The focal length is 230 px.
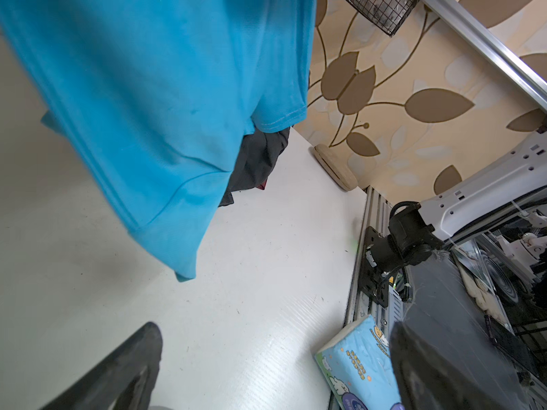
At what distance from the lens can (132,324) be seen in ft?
0.792

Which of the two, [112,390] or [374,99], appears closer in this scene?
[112,390]

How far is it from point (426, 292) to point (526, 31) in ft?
1.876

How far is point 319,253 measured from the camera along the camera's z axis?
0.447 m

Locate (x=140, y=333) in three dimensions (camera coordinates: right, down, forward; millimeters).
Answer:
(-48, 44, 85)

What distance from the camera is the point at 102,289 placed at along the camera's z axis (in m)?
0.245

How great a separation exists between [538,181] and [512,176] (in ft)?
0.091

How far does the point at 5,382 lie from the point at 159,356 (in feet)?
0.647

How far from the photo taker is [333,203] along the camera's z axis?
57.3 centimetres

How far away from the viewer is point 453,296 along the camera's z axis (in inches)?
24.22

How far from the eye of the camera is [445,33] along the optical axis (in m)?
0.517

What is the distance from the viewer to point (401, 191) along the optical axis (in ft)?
2.367

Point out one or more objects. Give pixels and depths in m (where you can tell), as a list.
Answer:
- blue tissue pack (357, 363): 0.283 m
- hanging cloth (147, 105)

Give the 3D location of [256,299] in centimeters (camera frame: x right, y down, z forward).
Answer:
(-2.4, 12.5, 32.7)

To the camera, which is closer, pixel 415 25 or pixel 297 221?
pixel 297 221

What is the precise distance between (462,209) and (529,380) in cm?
53.2

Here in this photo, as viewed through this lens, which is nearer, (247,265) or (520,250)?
(247,265)

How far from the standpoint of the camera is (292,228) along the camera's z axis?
0.447 metres
